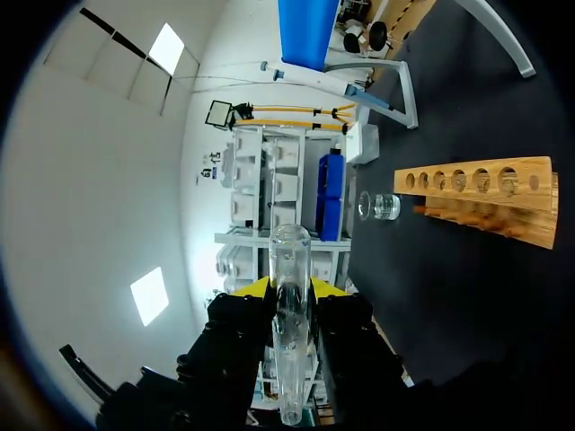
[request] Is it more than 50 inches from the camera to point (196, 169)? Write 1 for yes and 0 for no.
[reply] 1
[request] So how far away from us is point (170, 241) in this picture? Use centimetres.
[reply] Roughly 221.7 centimetres from the viewpoint.
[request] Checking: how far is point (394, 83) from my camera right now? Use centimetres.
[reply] Around 34.1 centimetres.
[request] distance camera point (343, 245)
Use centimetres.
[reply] Roughly 189.3 centimetres.
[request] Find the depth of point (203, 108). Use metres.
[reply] Roughly 2.243 metres from the viewpoint.
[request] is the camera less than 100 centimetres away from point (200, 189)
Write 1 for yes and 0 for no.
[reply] 0
